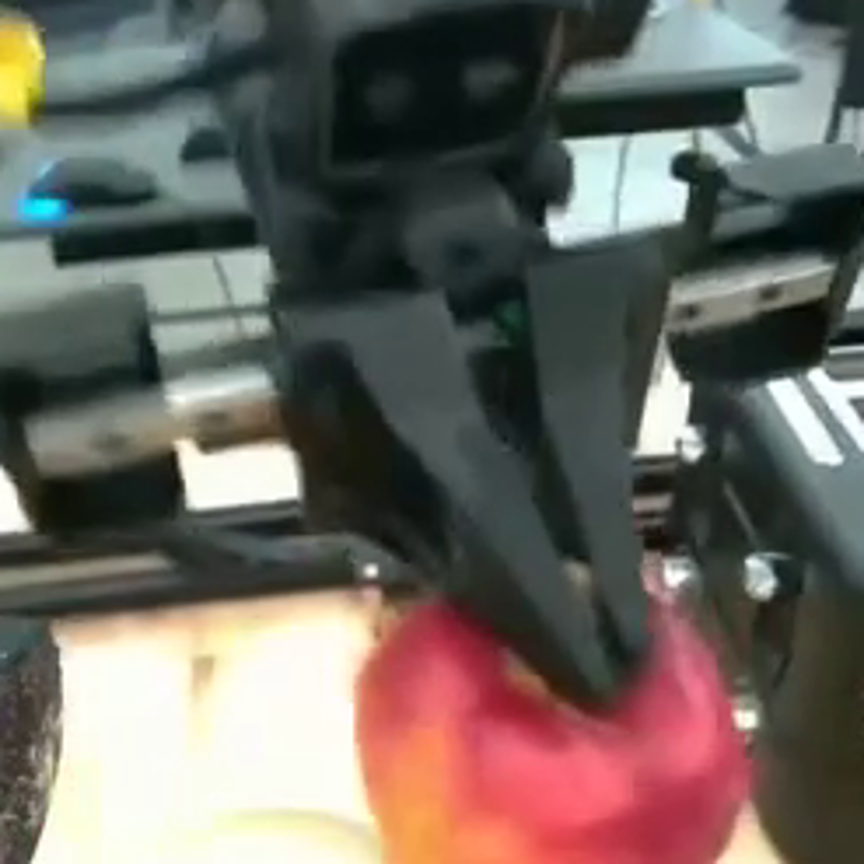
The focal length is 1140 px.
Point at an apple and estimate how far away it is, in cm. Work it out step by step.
Position in the image: (557, 771)
Edge pixels: (369, 800), (750, 795)
Span in the image = √((750 − 369)² + (800 − 795)²) = 381 px
Actual span ≈ 6.9 cm
Depth = focal length × actual span ÷ span in the image = 1140 × 6.9 ÷ 381 = 20.6 cm
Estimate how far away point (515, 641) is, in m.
0.19
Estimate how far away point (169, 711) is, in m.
0.62
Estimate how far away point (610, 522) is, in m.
0.19
